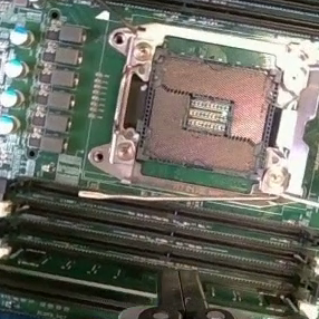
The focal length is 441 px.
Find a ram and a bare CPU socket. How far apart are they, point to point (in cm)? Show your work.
Ram: at (68, 280), depth: about 19.9 cm
Bare CPU socket: at (206, 111), depth: about 20.6 cm
Gap in the image plane: about 10.0 cm
Depth gap = 20.6 - 19.9 = 0.7 cm
Total distance = sqrt(gap in the image plane^2 + depth gap^2) = sqrt(10.0^2 + 0.7^2) = 10.0 cm
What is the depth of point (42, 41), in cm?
20.8
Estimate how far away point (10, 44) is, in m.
0.21
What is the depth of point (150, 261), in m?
0.21
